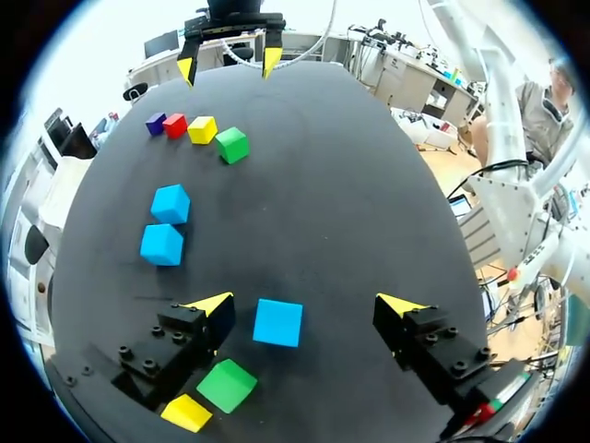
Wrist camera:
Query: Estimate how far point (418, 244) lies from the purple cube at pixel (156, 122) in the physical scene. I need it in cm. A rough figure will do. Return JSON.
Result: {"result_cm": 44}
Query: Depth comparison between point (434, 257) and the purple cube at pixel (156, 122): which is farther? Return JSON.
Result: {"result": "purple cube at pixel (156, 122)"}
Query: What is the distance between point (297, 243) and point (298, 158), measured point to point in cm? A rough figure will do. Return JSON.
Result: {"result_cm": 11}
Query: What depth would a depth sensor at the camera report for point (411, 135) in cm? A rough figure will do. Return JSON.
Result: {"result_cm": 144}
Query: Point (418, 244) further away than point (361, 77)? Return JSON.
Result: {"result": false}
